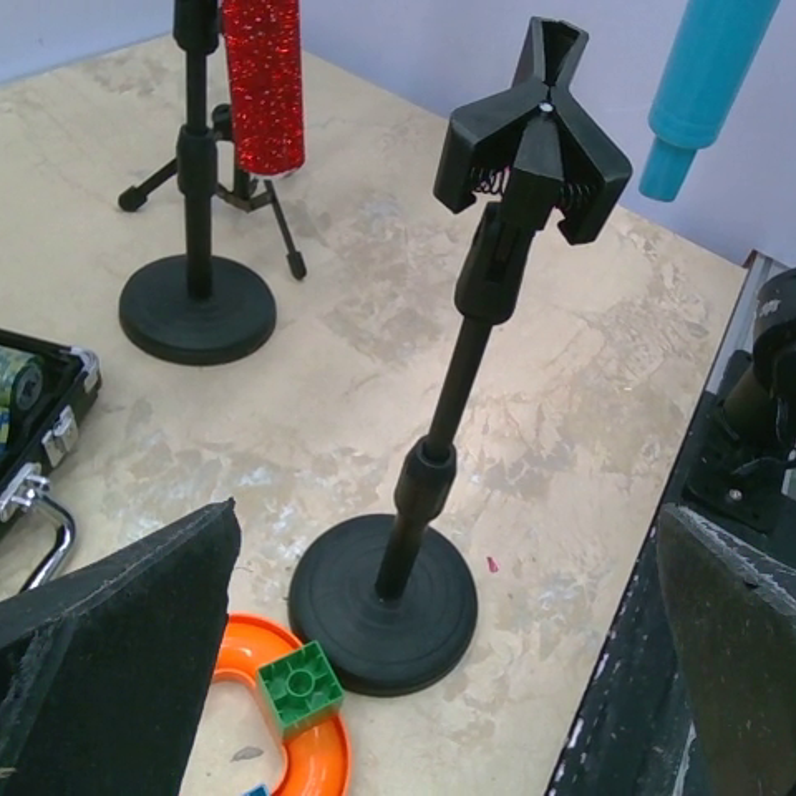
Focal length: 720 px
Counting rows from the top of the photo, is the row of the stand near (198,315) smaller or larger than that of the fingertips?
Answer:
Smaller.
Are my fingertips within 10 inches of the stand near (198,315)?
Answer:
Nope.
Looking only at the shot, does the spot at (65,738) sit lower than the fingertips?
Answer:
Yep.
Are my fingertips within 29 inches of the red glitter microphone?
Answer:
Yep.
